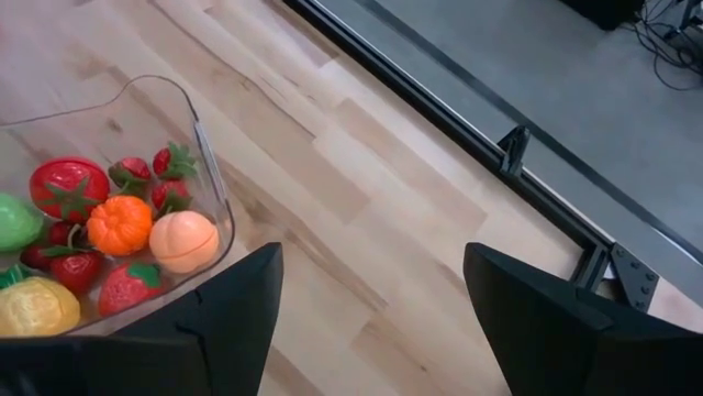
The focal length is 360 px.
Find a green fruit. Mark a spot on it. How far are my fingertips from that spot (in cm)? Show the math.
Where the fingertips would meet: at (385, 259), depth ~ 10.9 cm
Green fruit: at (20, 219), depth ~ 28.6 cm
Ahead = object depth - fingertip depth = 28.6 - 10.9 = 17.7 cm
Right of the fingertips ~ -27.7 cm
Down from the fingertips ~ -0.1 cm
Straight-line distance = sqrt(ahead**2 + right**2 + down**2) = sqrt(17.7**2 + (-27.7)**2 + (-0.1)**2) = 32.9 cm
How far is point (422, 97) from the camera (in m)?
0.457
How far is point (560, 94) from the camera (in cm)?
189.3
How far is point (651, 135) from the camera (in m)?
1.912
